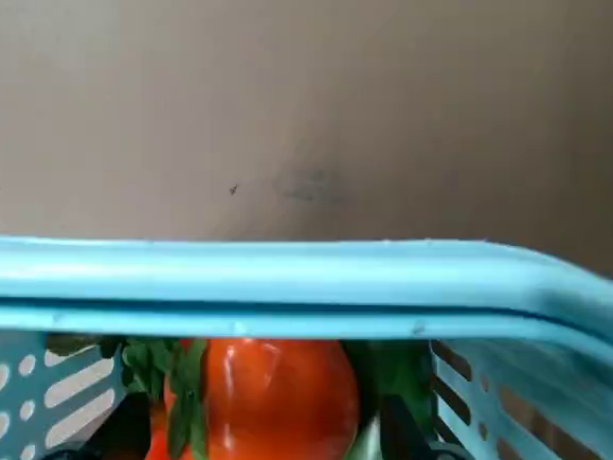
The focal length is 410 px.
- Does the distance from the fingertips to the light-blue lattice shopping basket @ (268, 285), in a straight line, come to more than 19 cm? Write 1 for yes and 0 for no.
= 0
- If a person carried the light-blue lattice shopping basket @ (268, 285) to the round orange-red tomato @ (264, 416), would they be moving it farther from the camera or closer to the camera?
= farther
